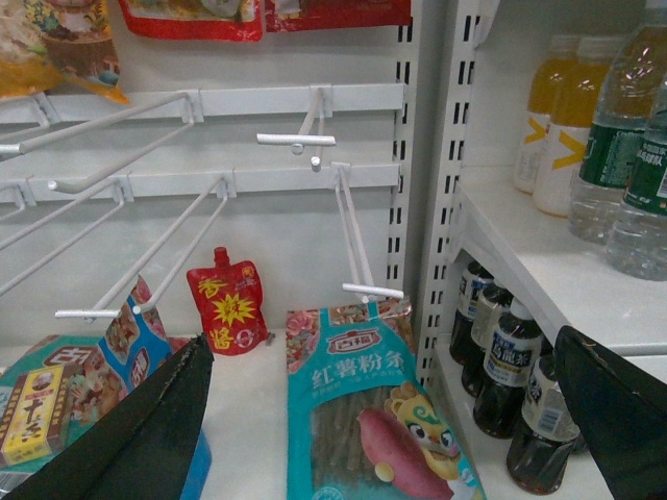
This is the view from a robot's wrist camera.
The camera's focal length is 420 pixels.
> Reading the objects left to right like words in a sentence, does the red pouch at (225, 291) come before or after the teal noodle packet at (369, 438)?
Before
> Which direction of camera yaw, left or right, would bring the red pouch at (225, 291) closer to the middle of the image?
Left
